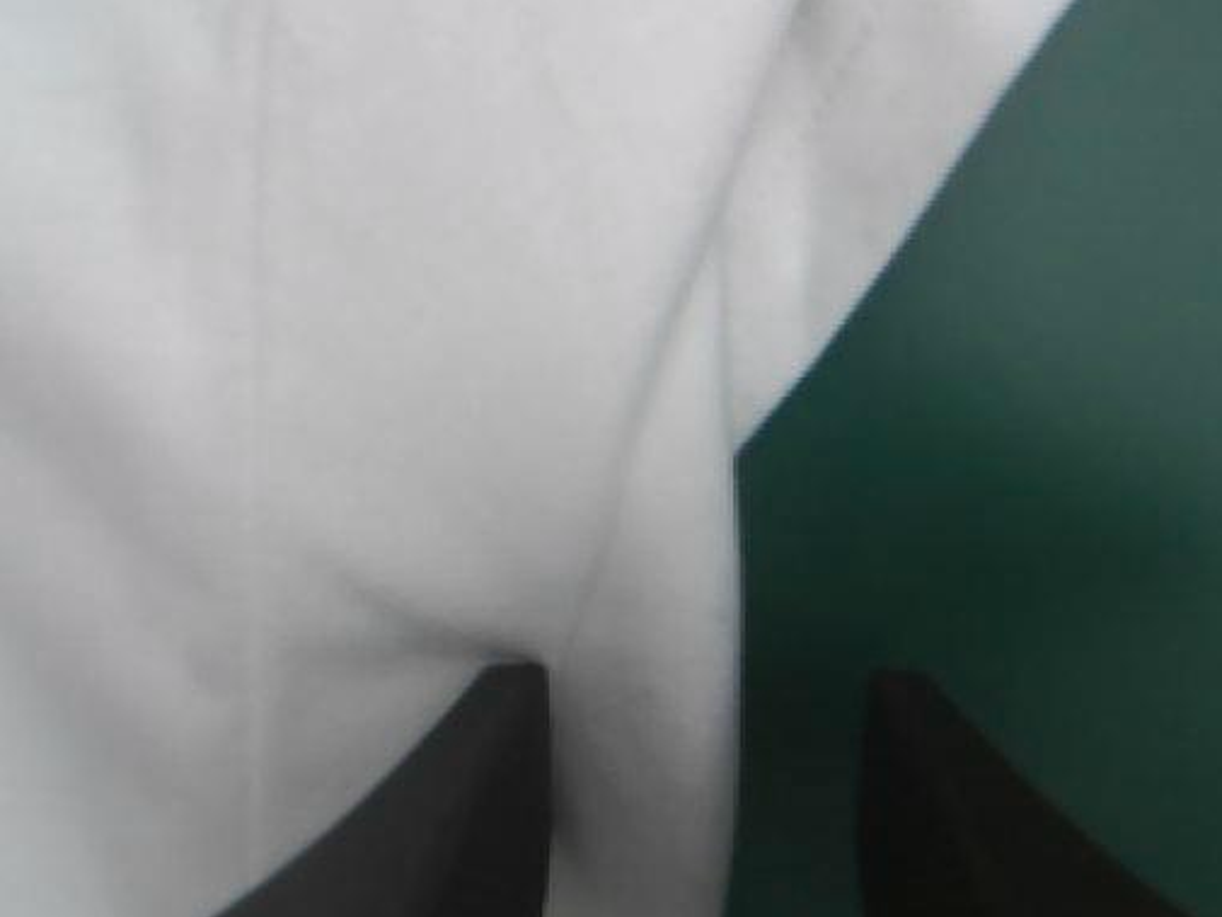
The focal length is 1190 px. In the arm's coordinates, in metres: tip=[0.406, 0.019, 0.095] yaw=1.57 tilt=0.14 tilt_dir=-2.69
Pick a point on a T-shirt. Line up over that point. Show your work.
T-shirt: pixel (381, 260)
Spot straight below the gripper: (708, 728)
Offset right in the picture: about -0.034 m
Offset up in the picture: about 0.049 m
Picture right, in the arm's axes = (cos(yaw), sin(yaw)) = (cos(1.57), sin(1.57)) = (0.001, 1.000)
Picture up, in the arm's axes = (-sin(yaw), cos(yaw)) = (-1.000, 0.001)
Move = offset right * picture right + offset up * picture up = -0.034 * (0.001, 1.000) + 0.049 * (-1.000, 0.001) = (-0.049, -0.034) m
Target = tip + move = (0.406, 0.019) + (-0.049, -0.034) = (0.357, -0.015) m
Length of the move = sqrt((-0.049)^2 + (-0.034)^2) = 0.060 m
Lined up to begin with (within 0.02 m)? 0.060 >= 0.02, so no
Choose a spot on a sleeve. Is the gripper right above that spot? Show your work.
Sleeve: pixel (923, 10)
Spot straight below the gripper: (708, 728)
Offset right in the picture: about 0.018 m
Offset up in the picture: about 0.073 m
Picture right, in the arm's axes = (cos(yaw), sin(yaw)) = (cos(1.57), sin(1.57)) = (0.001, 1.000)
Picture up, in the arm's axes = (-sin(yaw), cos(yaw)) = (-1.000, 0.001)
Move = offset right * picture right + offset up * picture up = 0.018 * (0.001, 1.000) + 0.073 * (-1.000, 0.001) = (-0.073, 0.018) m
Target = tip + move = (0.406, 0.019) + (-0.073, 0.018) = (0.333, 0.037) m
Length of the move = sqrt((-0.073)^2 + 0.018^2) = 0.075 m
Lined up (within 0.02 m)? 0.075 >= 0.02, so no
